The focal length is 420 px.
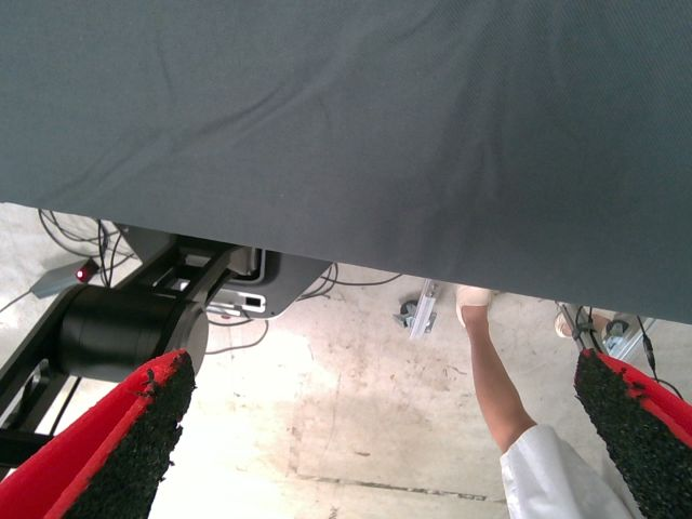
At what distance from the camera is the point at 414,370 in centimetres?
159.2

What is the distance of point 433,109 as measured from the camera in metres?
0.203

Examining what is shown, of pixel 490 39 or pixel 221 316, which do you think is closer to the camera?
pixel 490 39

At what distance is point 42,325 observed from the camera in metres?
0.487

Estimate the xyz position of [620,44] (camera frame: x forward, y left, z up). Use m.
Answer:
(0.182, -0.119, 0.099)

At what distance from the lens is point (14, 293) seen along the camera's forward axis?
1.427m

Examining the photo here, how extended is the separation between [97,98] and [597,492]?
1.041m

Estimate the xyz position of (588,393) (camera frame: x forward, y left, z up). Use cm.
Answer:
(9.3, -5.4, -2.8)

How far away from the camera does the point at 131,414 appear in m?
0.072

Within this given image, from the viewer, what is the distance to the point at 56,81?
203mm

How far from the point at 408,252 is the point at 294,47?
0.127 m

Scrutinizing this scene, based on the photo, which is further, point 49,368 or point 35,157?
point 49,368

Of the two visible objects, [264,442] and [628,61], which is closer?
[628,61]

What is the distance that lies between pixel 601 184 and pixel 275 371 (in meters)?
1.538

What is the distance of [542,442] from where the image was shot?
88.1 cm

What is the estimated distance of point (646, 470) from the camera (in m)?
0.075

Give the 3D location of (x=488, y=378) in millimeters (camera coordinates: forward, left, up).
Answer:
(1036, -342, -278)

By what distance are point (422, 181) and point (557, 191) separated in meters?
0.074

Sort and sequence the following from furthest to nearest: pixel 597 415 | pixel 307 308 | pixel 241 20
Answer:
pixel 307 308, pixel 241 20, pixel 597 415

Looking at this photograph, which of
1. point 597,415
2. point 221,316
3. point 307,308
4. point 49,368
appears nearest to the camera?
point 597,415

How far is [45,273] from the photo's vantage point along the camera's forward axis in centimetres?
136.5

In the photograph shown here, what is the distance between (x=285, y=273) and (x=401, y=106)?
793mm

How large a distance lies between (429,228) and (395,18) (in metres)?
0.110
